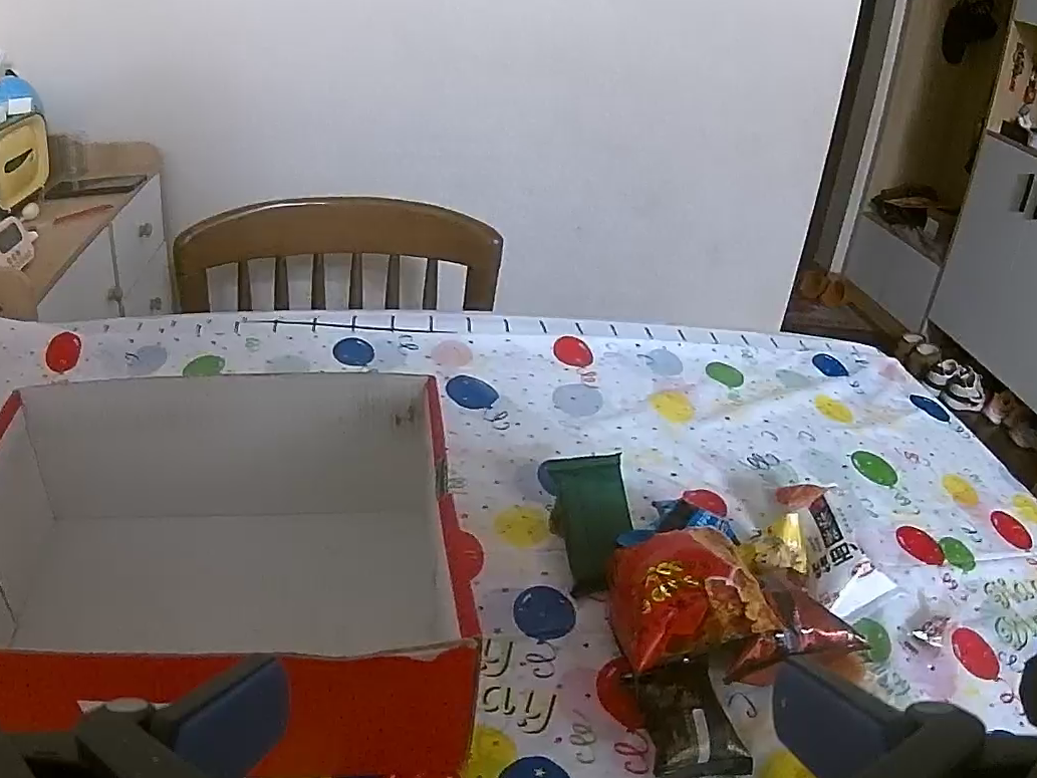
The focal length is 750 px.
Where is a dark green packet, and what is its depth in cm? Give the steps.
Position in the image: (589, 515)
Opposite edges: (578, 457), (602, 591)
Span in the image = sqrt((602 - 578)^2 + (591 - 457)^2) = 136 px
Physical span: about 8.6 cm
Distance from the camera = focal length * physical span / span in the image = 750 * 8.6 / 136 = 47.4 cm
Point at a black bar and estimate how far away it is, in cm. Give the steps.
Position in the image: (692, 721)
Opposite edges: (649, 737), (726, 714)
Span in the image = sqrt((726 - 649)^2 + (737 - 714)^2) = 80 px
Physical span: about 4.1 cm
Distance from the camera = focal length * physical span / span in the image = 750 * 4.1 / 80 = 38.4 cm
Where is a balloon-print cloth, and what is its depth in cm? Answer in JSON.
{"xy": [752, 395], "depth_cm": 69.1}
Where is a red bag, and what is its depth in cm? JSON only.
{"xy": [688, 596], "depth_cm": 37.7}
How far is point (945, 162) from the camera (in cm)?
261.5
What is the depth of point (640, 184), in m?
1.31
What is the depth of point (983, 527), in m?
0.57
